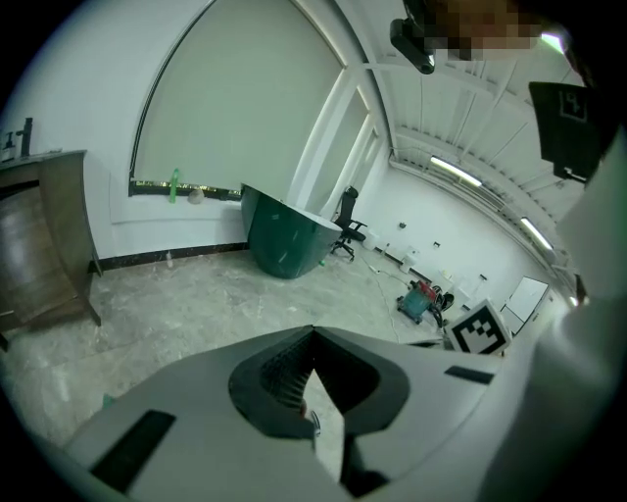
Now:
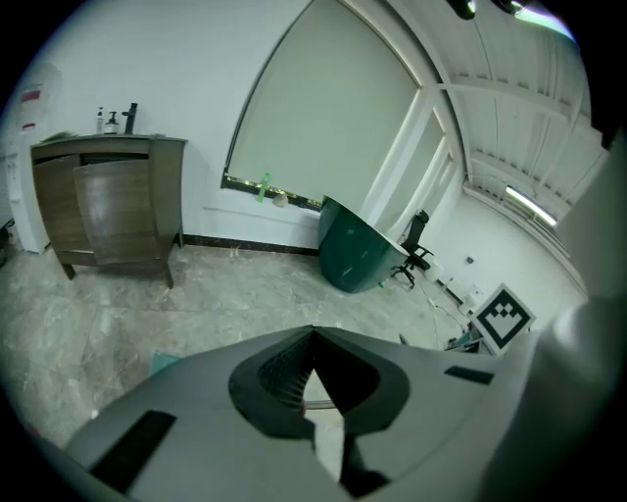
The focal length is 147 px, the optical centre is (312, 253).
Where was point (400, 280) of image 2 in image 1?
[340, 255]
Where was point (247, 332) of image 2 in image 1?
[186, 352]
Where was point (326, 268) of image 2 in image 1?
[260, 259]
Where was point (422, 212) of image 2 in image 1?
[351, 188]
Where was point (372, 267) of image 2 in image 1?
[306, 247]
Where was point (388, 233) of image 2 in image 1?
[321, 213]
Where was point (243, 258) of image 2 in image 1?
[167, 270]
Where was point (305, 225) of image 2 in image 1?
[229, 219]
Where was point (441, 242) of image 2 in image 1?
[373, 213]
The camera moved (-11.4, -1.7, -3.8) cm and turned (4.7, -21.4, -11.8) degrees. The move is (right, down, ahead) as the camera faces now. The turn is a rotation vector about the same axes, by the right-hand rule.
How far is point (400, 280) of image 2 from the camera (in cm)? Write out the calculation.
In image 1: (340, 255)
Lens distortion: too large to triangulate
Estimated depth ~ 221.0 cm
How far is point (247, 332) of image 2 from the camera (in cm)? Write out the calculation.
In image 1: (186, 352)
Lens distortion: too large to triangulate
Estimated depth ~ 68.9 cm
